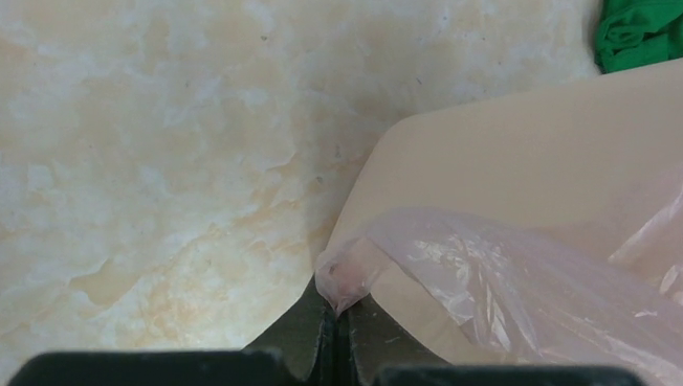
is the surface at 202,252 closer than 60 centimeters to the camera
yep
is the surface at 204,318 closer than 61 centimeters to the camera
yep
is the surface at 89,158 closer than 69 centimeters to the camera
yep
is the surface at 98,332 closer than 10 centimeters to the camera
nope
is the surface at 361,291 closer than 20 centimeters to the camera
yep
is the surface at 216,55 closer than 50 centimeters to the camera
yep
